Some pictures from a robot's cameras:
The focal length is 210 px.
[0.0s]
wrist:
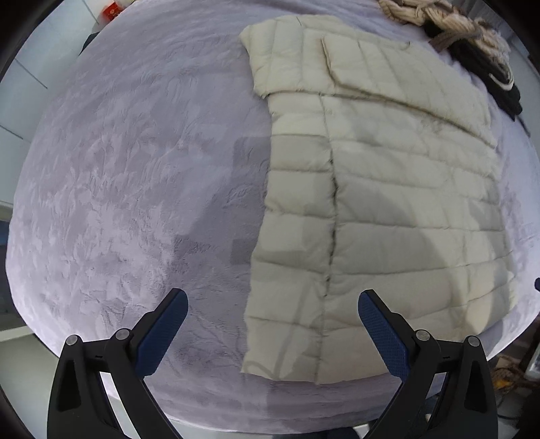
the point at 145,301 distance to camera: 8 inches.
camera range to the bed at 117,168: 9 inches.
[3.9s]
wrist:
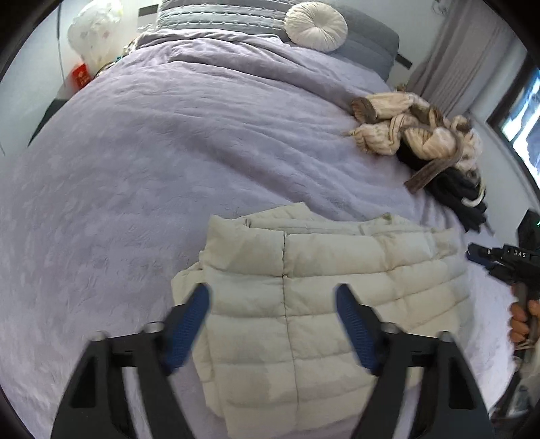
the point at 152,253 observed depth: 10 inches.
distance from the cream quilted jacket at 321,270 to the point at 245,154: 10 inches.
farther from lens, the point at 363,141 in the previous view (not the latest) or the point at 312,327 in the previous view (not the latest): The point at 363,141 in the previous view (not the latest).
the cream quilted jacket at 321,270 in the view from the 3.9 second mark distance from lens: 10 inches.
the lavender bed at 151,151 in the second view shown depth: 14 inches.
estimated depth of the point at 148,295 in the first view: 8 inches.
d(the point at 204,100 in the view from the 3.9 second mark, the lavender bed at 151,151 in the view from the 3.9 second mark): 10 inches.
